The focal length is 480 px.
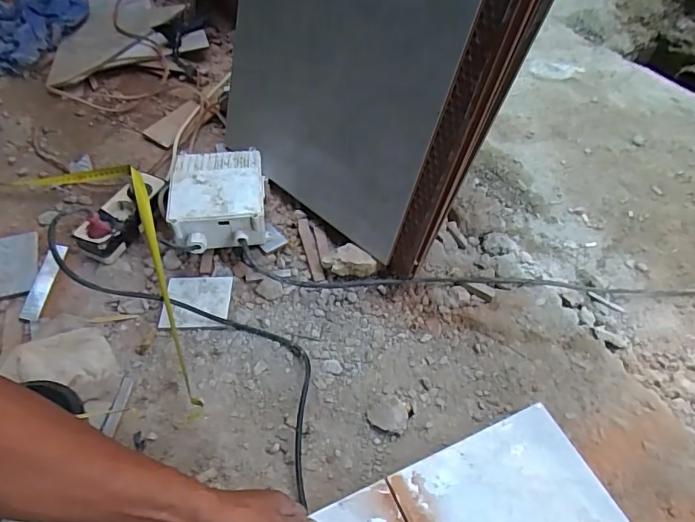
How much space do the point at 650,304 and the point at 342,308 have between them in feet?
1.874

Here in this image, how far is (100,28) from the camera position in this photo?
108.9cm

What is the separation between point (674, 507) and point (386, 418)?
1.074 feet

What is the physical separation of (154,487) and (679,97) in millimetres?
1557

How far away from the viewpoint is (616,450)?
563 millimetres

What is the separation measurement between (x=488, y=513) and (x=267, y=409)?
10.66 inches

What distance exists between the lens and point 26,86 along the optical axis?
3.287 ft

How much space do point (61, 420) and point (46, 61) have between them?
989 millimetres

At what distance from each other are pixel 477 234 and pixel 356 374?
31.4 centimetres

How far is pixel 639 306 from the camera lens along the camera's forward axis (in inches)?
33.07

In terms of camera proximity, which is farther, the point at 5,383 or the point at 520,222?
the point at 520,222

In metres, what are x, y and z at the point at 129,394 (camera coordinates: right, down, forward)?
(-0.270, 0.165, 0.590)

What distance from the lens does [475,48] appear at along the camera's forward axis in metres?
0.504

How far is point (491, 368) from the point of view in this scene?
619mm

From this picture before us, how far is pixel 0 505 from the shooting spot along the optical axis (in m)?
0.327

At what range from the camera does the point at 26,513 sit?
13.18 inches

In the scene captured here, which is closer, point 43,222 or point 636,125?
point 43,222

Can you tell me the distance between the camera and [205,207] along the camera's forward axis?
0.668m

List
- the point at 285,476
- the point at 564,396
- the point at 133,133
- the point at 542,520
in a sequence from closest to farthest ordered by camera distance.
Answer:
the point at 542,520, the point at 285,476, the point at 564,396, the point at 133,133

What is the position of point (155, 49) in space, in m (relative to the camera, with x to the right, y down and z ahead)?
(-0.422, -0.465, 1.048)

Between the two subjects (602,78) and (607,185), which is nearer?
(607,185)

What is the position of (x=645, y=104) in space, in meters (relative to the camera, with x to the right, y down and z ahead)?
(0.791, -0.416, 1.267)

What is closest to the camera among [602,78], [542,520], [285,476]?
[542,520]
